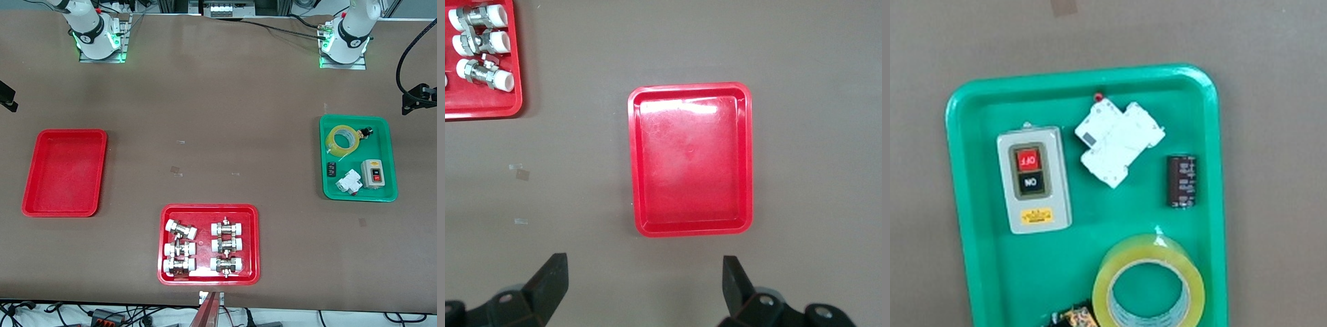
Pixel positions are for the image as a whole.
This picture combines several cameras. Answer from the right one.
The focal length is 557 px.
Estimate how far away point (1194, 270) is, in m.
0.546
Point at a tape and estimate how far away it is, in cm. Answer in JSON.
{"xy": [1101, 297], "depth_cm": 54.9}
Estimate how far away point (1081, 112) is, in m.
0.555
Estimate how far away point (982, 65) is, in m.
0.546
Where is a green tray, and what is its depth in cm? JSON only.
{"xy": [977, 297], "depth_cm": 57.6}
